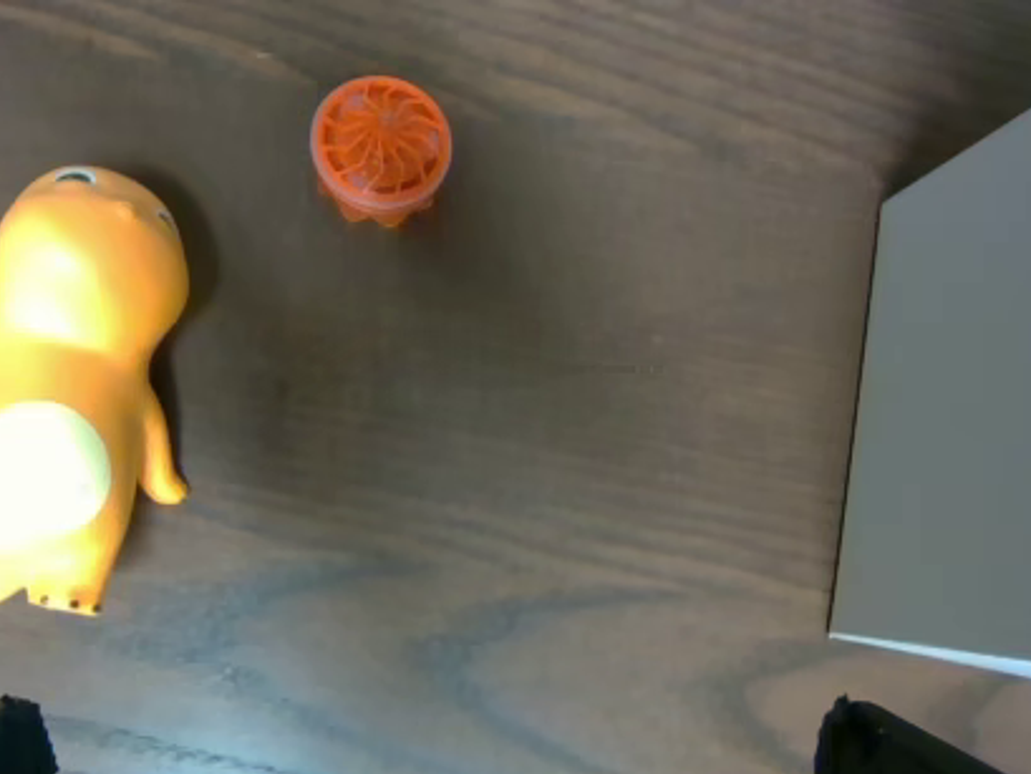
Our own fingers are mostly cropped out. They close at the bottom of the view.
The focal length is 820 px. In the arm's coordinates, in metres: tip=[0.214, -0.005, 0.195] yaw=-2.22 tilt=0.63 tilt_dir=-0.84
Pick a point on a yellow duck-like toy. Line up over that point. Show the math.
Yellow duck-like toy: at (34, 452)
Going straight down, the gripper lands at: (342, 636)
Gap right in the image ≈ -0.091 m
Gap up in the image ≈ 0.054 m
Image right, in the arm's axes = (cos(yaw), sin(yaw)) = (cos(-2.22), sin(-2.22)) = (-0.605, -0.797)
Image up, in the arm's axes = (-sin(yaw), cos(yaw)) = (0.797, -0.605)
Move = gap right × image right + gap up × image up = -0.091 × (-0.605, -0.797) + 0.054 × (0.797, -0.605) = (0.098, 0.040) m
Target = tip + move = (0.214, -0.005) + (0.098, 0.040) = (0.312, 0.035) m
Distance to move = √(0.098² + 0.040²) = 0.106 m
Lined up before moving (within 0.02 m)? 0.106 ≥ 0.02, so no
